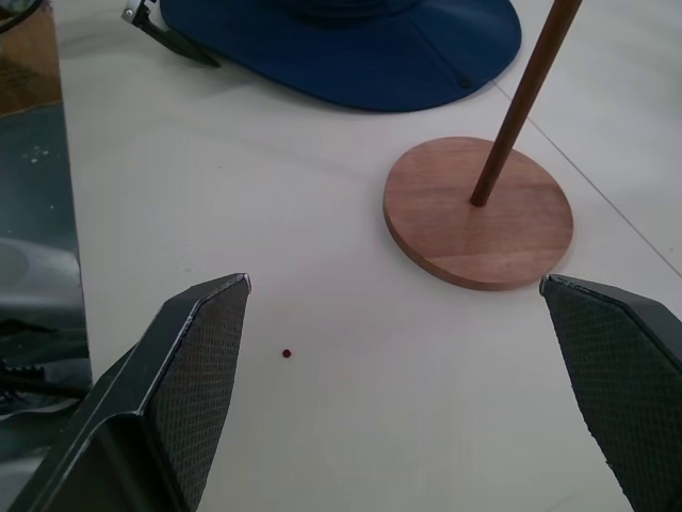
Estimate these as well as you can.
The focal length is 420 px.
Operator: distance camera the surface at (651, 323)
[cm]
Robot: 6.8 cm
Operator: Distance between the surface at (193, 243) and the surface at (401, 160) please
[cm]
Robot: 16.9 cm
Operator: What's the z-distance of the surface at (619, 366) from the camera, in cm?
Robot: 7.3 cm
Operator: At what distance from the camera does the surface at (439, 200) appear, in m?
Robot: 0.312 m
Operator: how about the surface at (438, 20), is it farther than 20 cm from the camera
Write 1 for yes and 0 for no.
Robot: 1
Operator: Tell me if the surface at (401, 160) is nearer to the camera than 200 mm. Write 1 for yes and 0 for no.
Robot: 0
